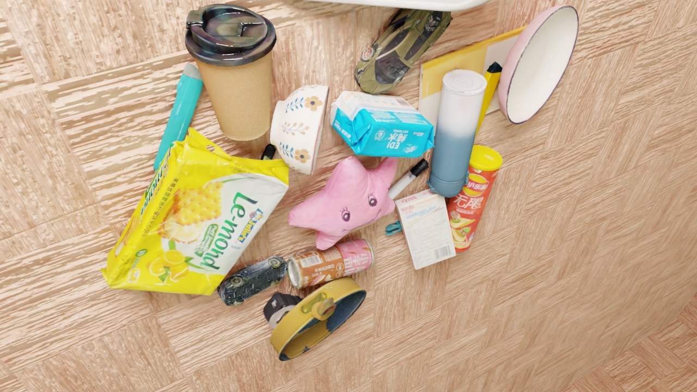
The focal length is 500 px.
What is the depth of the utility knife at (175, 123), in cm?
59.0
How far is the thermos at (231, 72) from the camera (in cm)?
55.2
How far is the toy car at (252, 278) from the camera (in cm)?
81.1
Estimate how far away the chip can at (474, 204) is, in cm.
94.5
